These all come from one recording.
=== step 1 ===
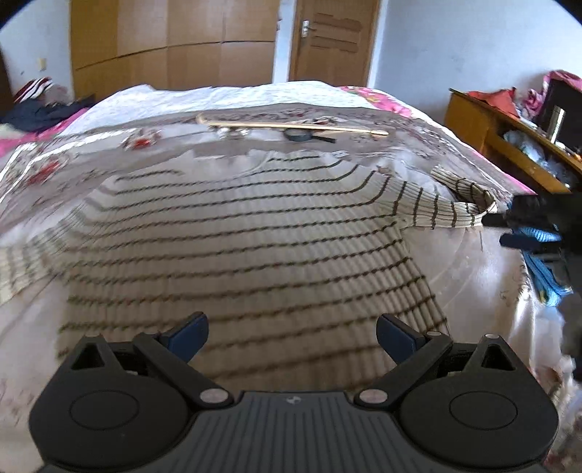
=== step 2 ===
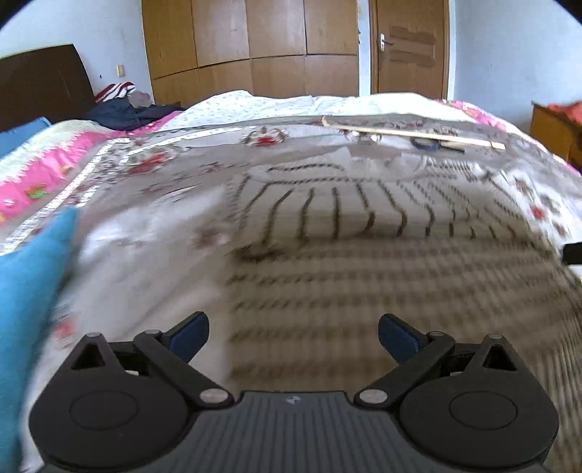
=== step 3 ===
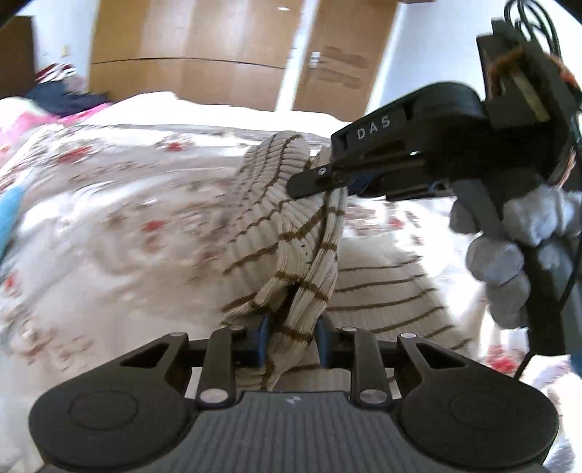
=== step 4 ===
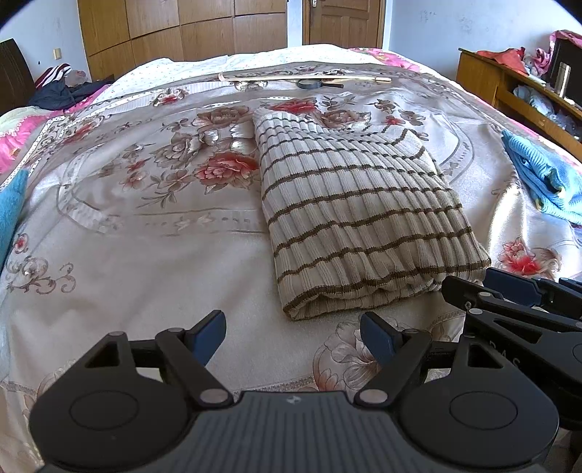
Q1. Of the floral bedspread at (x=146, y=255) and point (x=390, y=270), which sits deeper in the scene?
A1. the floral bedspread at (x=146, y=255)

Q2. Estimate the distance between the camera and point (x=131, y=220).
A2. about 25.0 cm

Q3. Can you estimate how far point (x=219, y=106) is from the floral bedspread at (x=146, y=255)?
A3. about 38.5 cm

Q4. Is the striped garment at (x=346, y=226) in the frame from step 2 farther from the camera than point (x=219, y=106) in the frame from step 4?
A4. no

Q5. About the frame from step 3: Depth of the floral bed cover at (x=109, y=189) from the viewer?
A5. about 34.6 cm

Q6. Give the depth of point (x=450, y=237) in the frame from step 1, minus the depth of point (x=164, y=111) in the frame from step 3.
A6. -50.8 cm

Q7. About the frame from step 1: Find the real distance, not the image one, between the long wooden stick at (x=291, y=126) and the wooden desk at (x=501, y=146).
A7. about 112.3 cm

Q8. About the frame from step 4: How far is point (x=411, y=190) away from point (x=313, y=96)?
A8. about 36.2 cm

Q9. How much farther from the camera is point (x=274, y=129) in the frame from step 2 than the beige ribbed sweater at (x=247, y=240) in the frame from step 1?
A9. 28.0 cm

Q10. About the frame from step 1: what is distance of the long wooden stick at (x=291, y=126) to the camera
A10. about 59.5 cm

